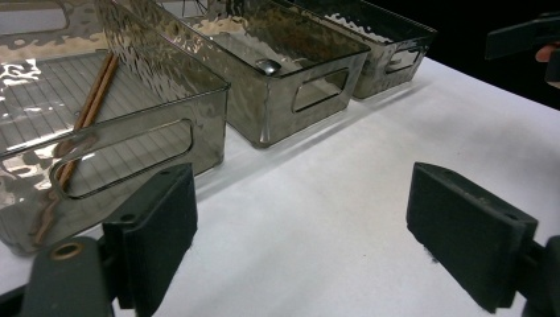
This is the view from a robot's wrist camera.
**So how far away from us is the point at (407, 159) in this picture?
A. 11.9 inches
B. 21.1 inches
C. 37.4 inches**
A.

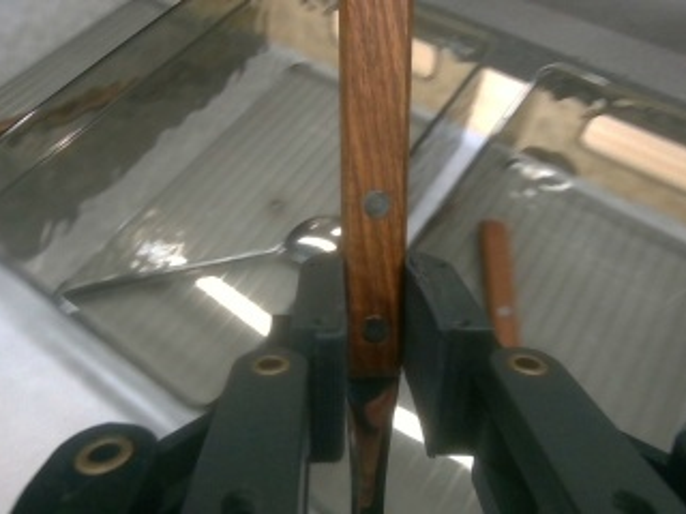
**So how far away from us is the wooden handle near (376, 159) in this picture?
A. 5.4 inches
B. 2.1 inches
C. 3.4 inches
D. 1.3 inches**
C.

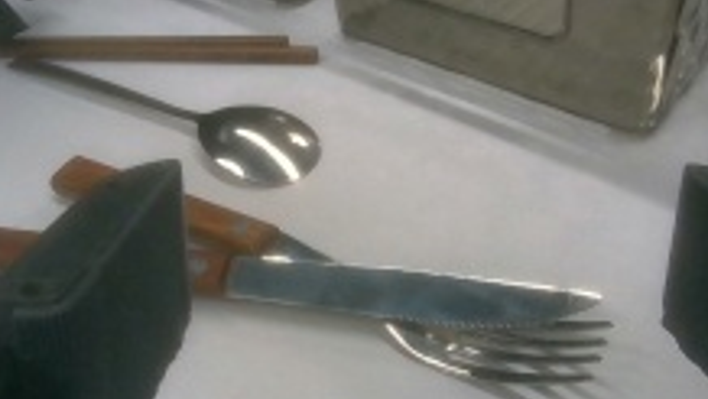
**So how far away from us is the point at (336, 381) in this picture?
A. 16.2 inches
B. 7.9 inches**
B.

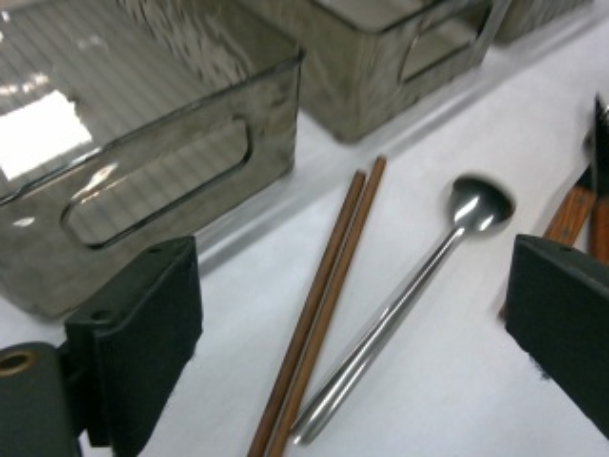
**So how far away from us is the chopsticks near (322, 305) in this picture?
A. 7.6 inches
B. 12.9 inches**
A.

